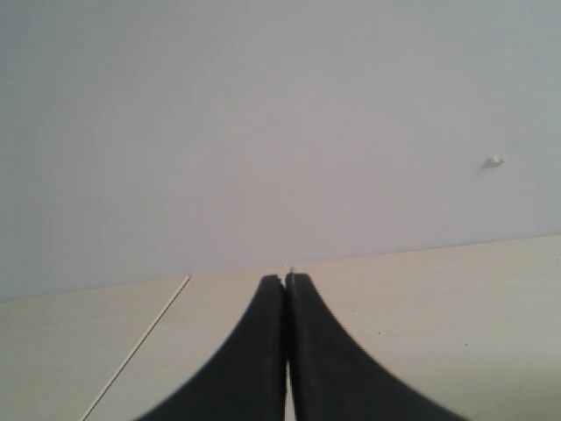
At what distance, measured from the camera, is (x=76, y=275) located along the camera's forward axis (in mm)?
807

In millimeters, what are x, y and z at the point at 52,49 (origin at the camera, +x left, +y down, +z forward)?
(334, -208, 641)

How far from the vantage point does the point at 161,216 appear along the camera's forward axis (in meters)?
0.729

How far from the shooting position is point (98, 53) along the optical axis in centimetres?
63.3

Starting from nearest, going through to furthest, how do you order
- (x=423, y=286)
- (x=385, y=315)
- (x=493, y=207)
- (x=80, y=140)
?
1. (x=385, y=315)
2. (x=423, y=286)
3. (x=493, y=207)
4. (x=80, y=140)

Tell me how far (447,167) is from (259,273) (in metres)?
0.343

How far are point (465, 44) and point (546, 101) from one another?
0.434ft

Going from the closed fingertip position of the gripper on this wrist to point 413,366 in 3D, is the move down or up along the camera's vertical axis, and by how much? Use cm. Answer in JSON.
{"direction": "down", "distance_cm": 14.9}

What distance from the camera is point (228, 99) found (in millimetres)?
632

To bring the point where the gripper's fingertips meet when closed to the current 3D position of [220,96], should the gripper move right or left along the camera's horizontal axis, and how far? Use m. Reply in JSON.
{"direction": "left", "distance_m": 0.087}

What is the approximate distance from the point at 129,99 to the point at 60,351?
38.1 cm

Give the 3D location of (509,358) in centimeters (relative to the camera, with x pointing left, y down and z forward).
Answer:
(-22.8, 16.5, 43.1)

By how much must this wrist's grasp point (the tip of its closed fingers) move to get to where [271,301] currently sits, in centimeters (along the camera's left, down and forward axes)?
(0.3, -0.7, -2.1)

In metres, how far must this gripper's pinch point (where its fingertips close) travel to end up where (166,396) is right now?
0.435

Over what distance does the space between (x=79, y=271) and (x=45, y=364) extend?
0.722 ft

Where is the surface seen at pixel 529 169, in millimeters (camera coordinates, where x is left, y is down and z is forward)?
(-349, -30, 610)

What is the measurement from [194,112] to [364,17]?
0.900ft

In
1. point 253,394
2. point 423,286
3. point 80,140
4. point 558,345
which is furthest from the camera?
point 80,140

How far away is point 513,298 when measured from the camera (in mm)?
523

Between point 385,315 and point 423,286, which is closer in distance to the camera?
point 385,315

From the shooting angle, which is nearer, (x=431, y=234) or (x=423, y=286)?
(x=423, y=286)

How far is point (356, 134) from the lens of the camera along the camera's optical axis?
0.625m

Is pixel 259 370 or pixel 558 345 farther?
pixel 558 345

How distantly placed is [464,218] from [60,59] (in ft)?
2.122

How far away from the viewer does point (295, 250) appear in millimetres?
717

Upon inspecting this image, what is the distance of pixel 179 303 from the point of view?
2.285ft

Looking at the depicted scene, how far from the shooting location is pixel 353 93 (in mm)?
603
